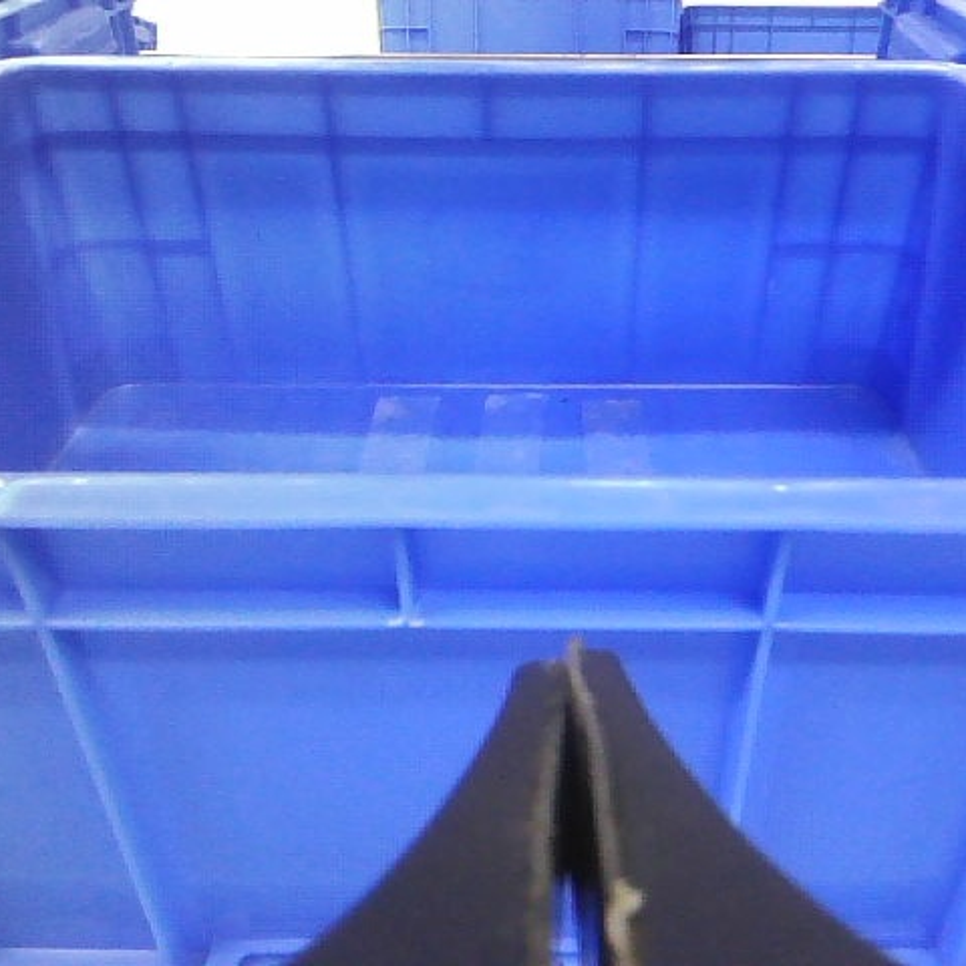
How far sideways must you move the gripper to be aligned with the blue bin at [347, 383]?
[1] right by 10.0 cm
[2] left by 10.0 cm
[2] left by 10.0 cm

How far in front of the end effector tip, along its axis, is the blue bin at [347, 383]?
[1] 36.4 cm
[2] 18.9 cm
[1] 36.4 cm

